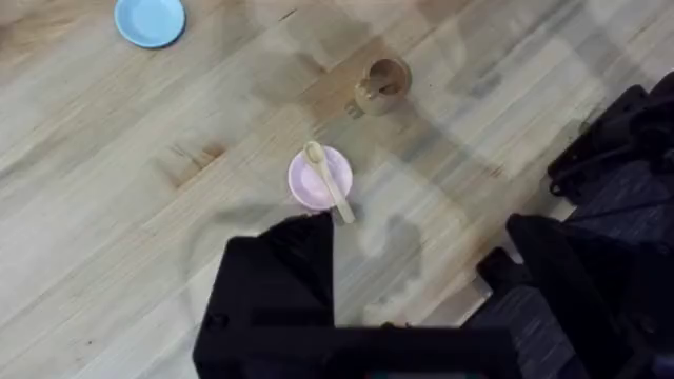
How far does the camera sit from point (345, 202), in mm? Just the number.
463
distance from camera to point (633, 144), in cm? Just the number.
41.8
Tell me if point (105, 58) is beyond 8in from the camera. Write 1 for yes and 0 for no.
1
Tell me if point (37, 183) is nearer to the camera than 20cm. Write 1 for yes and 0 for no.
0
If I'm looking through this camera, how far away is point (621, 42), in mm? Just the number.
569
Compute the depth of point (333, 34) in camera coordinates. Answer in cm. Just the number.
50.3
